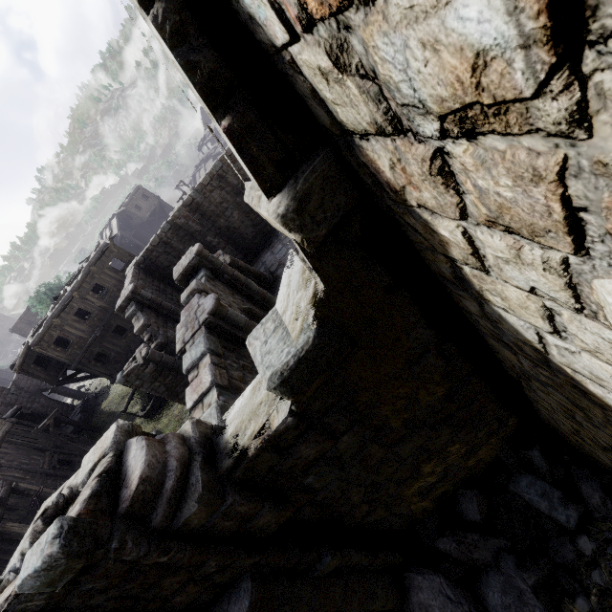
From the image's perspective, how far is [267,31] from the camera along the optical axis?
1285 millimetres

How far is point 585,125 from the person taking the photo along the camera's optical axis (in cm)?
66

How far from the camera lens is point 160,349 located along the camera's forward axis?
611 inches

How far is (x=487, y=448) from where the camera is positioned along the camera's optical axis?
5082 millimetres

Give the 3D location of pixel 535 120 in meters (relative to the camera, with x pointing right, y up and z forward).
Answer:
(0.55, 0.45, 0.74)

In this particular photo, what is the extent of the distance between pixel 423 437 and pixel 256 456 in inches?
92.7

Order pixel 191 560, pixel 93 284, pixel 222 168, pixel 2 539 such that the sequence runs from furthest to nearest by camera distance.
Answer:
pixel 93 284
pixel 222 168
pixel 2 539
pixel 191 560

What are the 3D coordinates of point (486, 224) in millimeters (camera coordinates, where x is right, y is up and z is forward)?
(763, 346, 1295)

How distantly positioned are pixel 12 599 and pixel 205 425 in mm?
1804

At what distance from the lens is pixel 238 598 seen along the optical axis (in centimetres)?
327

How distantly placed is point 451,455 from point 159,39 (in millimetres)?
5674

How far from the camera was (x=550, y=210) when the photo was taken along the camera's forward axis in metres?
0.95

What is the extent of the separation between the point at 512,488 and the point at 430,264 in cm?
517

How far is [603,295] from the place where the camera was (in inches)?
42.0

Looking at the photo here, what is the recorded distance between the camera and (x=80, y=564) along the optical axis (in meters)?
2.28

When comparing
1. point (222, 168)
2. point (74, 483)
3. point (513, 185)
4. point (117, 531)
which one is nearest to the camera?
point (513, 185)

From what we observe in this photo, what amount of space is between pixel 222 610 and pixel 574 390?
4.12 meters

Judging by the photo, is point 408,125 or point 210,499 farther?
point 210,499

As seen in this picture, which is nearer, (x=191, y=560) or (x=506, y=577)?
(x=191, y=560)

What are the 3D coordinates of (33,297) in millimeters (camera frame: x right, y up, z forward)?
(-32812, 980, 36906)

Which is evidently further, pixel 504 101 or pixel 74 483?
pixel 74 483

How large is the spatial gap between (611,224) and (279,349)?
2.23 m

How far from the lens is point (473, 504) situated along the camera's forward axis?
198 inches
